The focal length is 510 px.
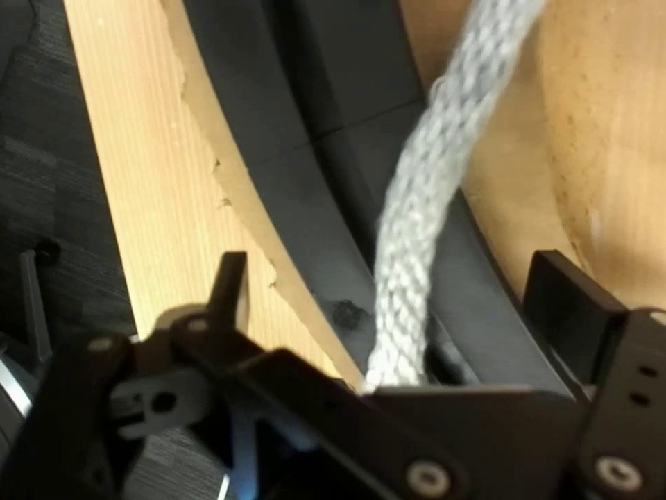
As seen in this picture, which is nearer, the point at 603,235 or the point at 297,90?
the point at 297,90

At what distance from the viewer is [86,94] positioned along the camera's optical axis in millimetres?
264

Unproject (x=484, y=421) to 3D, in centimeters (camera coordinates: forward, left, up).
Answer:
(8.8, -2.5, -2.9)

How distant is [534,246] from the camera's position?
0.187 m

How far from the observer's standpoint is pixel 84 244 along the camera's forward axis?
4.557 feet

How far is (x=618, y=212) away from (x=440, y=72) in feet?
0.388

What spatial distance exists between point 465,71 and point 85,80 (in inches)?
8.10

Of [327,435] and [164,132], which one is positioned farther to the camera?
[164,132]

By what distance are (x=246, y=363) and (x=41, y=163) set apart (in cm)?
146.3

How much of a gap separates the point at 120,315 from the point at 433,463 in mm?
1538

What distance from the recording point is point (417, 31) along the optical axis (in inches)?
6.46

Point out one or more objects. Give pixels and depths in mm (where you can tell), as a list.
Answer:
- black strip (275,131): 170 mm
- rope (435,160)

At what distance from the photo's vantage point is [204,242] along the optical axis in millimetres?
285

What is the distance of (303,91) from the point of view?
0.545ft

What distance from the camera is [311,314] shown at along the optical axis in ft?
0.705

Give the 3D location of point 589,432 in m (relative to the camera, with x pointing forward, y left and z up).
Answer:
(0.076, -0.037, -0.027)

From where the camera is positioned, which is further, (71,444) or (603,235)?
(603,235)

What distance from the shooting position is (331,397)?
0.268 ft
